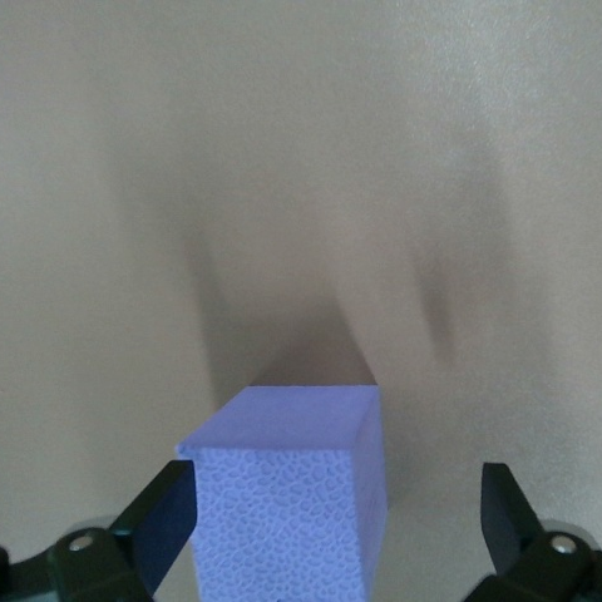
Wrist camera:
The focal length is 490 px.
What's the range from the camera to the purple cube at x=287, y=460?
Around 15.4 centimeters.
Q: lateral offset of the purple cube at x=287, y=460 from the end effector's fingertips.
Left 1.5 centimeters.
